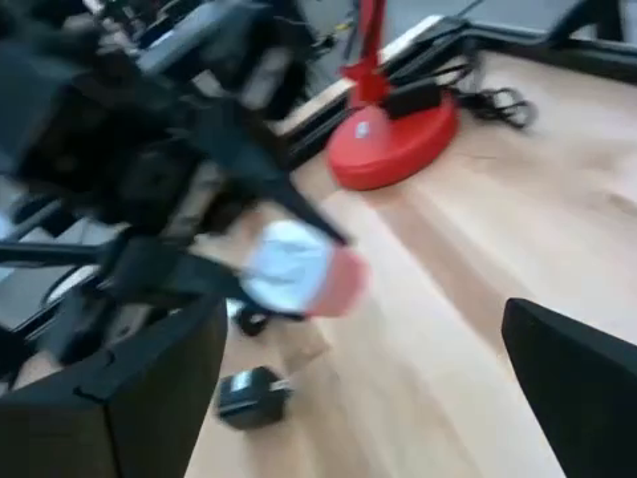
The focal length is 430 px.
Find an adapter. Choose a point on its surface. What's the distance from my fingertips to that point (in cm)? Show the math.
Where the fingertips would meet: at (369, 315), depth ≈ 10.9 cm
Adapter: at (250, 398), depth ≈ 29.0 cm
Ahead = object depth − fingertip depth = 29.0 − 10.9 = 18.1 cm
Right of the fingertips ≈ -6.2 cm
Down from the fingertips ≈ 8.7 cm
Total distance = √(ahead² + right² + down²) = √(18.1² + (-6.2)² + 8.7²) = 21.0 cm
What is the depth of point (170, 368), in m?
0.076
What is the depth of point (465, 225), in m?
0.340
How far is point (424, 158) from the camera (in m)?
0.415
